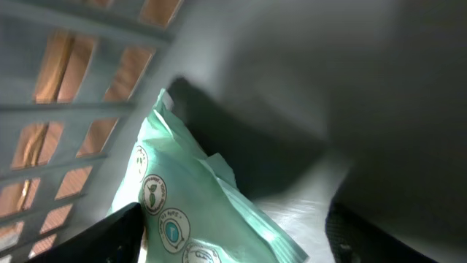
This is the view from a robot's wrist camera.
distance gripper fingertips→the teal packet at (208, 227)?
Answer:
It measures 1.8 centimeters.
